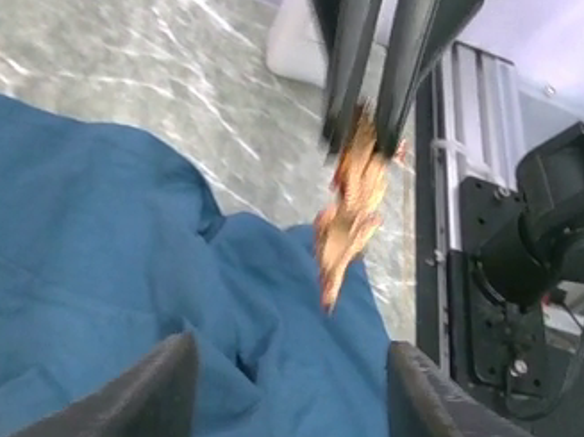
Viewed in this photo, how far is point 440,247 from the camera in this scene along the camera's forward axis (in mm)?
574

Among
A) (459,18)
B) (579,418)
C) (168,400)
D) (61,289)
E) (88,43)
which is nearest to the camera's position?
(168,400)

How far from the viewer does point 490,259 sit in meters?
0.54

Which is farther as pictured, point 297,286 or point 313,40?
point 313,40

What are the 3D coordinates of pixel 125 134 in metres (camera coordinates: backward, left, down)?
(-0.495, 0.115, -0.058)

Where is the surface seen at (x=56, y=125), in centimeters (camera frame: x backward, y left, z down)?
(-49.6, 16.3, -6.4)

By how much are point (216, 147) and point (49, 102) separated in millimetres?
124

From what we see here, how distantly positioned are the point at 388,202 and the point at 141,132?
0.21 m

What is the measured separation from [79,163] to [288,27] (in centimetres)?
21.0

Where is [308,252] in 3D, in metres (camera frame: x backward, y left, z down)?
(-0.481, -0.011, 0.024)

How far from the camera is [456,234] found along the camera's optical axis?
1.899 ft

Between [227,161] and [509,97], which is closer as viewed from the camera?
[227,161]

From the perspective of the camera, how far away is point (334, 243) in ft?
0.49

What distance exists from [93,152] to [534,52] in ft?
1.59

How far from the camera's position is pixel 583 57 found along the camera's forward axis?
74.0cm

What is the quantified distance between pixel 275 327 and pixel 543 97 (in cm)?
45.7

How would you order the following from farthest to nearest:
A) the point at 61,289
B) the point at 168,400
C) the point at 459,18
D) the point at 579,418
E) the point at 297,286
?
1. the point at 579,418
2. the point at 297,286
3. the point at 61,289
4. the point at 459,18
5. the point at 168,400

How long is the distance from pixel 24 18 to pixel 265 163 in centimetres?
21.3

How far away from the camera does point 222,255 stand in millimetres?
455

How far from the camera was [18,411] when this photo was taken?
0.37 metres

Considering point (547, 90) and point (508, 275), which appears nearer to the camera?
point (508, 275)

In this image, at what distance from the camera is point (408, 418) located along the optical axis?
4.44 inches

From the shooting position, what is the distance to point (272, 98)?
0.60 metres
